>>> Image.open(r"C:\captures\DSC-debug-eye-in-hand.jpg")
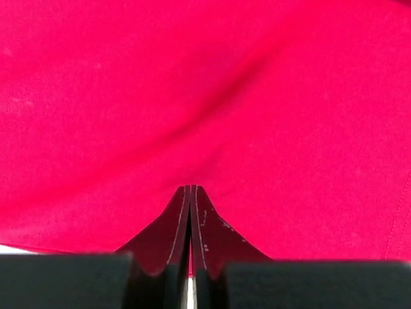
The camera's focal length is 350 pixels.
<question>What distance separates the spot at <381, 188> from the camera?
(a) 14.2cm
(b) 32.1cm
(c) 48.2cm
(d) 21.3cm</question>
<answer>(d) 21.3cm</answer>
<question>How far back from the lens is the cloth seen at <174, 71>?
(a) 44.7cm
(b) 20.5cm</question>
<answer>(b) 20.5cm</answer>
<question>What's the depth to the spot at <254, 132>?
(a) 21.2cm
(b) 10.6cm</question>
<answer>(a) 21.2cm</answer>
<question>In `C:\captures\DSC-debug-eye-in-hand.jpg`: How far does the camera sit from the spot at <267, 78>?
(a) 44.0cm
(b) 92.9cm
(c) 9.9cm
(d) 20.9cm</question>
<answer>(d) 20.9cm</answer>
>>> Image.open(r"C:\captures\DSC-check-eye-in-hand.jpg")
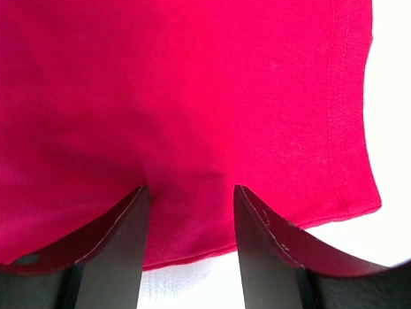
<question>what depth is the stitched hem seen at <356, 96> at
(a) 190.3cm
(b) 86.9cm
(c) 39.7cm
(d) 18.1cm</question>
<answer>(d) 18.1cm</answer>
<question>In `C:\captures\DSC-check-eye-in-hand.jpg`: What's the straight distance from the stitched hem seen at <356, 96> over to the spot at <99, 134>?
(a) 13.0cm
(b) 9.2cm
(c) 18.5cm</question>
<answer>(a) 13.0cm</answer>
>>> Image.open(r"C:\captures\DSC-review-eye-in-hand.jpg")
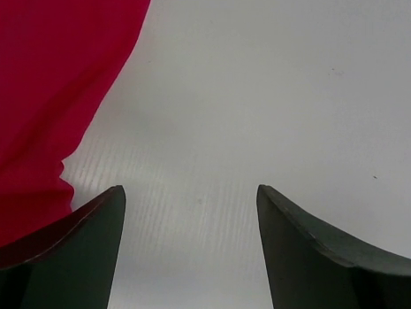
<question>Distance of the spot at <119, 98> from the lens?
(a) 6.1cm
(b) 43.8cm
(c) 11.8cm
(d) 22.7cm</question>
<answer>(d) 22.7cm</answer>
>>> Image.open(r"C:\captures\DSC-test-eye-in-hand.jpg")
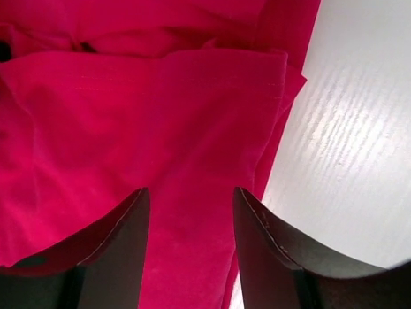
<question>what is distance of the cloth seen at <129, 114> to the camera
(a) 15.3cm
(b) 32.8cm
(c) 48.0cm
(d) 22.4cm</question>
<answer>(d) 22.4cm</answer>
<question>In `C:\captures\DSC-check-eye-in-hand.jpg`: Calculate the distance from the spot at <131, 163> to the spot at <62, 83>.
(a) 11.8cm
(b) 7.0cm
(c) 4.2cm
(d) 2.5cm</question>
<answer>(c) 4.2cm</answer>
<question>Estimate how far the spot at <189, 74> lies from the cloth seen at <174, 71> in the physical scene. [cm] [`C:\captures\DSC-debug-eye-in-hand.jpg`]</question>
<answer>0.9cm</answer>
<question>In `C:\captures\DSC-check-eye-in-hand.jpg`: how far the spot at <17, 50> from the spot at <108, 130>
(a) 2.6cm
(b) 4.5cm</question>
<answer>(b) 4.5cm</answer>
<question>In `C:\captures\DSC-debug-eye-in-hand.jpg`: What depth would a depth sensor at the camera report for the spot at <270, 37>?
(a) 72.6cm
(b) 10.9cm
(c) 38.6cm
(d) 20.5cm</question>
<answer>(d) 20.5cm</answer>
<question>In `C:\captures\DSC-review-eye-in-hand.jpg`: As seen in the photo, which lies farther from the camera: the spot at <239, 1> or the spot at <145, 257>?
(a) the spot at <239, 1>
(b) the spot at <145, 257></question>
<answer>(a) the spot at <239, 1></answer>
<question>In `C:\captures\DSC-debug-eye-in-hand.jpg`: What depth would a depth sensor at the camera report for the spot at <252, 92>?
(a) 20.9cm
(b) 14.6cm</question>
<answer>(a) 20.9cm</answer>
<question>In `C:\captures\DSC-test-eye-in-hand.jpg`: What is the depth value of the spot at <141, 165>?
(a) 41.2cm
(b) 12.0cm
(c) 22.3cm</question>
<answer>(c) 22.3cm</answer>
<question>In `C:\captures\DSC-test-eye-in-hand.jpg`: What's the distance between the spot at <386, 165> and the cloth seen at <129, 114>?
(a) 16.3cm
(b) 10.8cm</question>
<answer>(a) 16.3cm</answer>
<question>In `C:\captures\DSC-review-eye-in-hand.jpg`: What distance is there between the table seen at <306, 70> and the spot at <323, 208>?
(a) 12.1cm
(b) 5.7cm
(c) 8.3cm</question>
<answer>(a) 12.1cm</answer>
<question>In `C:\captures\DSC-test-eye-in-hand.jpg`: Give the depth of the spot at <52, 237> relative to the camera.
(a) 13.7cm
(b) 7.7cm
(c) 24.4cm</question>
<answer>(c) 24.4cm</answer>
